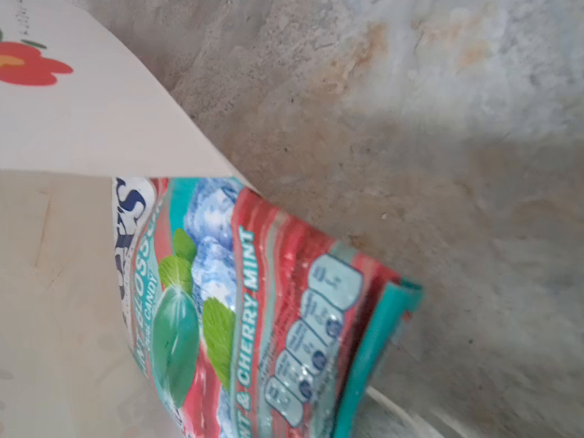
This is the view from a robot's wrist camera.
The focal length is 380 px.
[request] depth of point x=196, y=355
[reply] 11.3 cm
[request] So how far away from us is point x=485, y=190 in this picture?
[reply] 11.7 cm
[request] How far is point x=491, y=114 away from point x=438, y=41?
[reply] 2.8 cm
